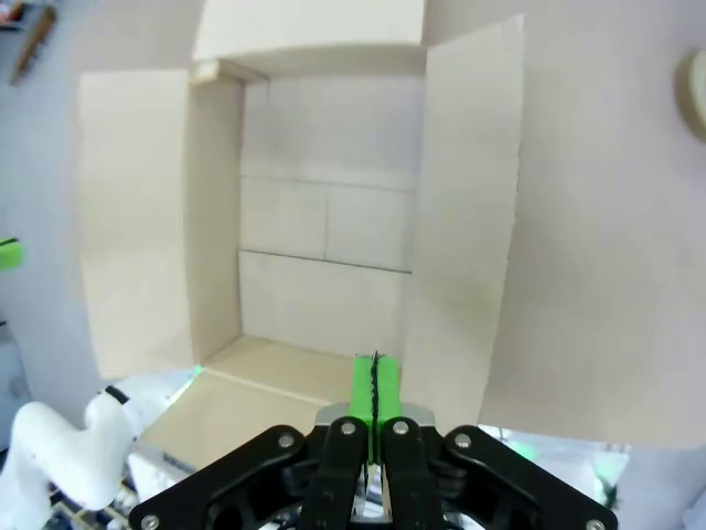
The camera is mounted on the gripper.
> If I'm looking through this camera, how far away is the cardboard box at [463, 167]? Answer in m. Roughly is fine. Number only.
0.30
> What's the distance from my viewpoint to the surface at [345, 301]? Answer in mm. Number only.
501
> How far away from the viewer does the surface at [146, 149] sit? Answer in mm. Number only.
383
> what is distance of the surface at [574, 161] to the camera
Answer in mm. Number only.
353
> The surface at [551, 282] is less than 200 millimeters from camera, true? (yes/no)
no
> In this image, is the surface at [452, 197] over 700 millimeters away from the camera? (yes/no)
no
